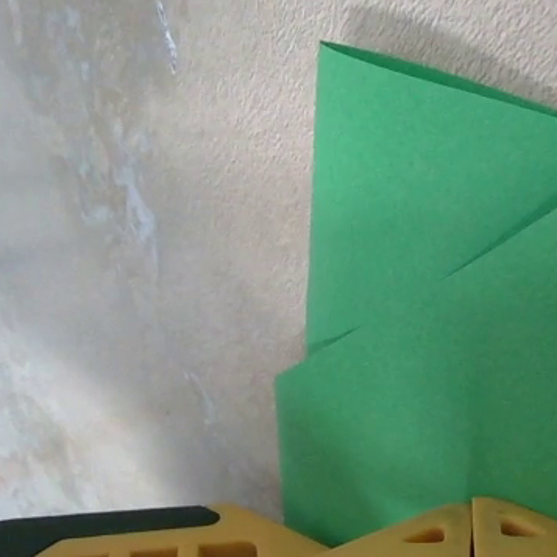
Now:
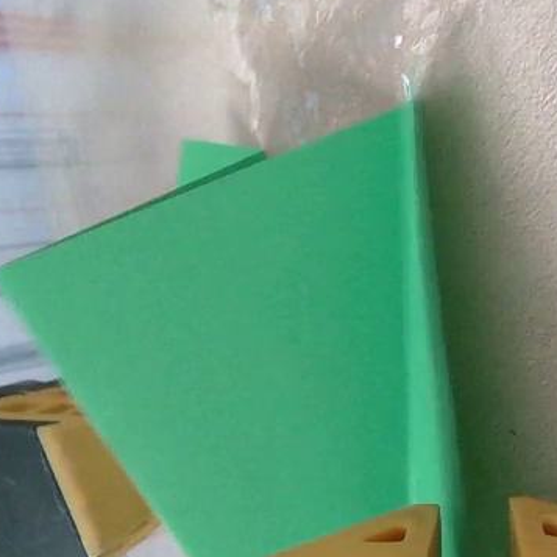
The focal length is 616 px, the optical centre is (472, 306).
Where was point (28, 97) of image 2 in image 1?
out of view
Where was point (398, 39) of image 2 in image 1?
out of view
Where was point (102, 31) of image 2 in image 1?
out of view
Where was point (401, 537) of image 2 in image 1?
on the gripper
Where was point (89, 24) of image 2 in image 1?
out of view
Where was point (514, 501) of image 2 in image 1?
on the gripper
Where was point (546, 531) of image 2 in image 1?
on the gripper
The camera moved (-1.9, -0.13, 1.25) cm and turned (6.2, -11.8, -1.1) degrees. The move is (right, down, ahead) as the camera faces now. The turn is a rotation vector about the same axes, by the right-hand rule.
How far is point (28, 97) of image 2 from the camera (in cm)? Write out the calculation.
In image 1: out of view, so can't triangulate
Depth by eye ~ 49.0 cm
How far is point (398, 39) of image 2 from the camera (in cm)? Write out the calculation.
In image 1: out of view, so can't triangulate
Depth by eye ~ 10.9 cm
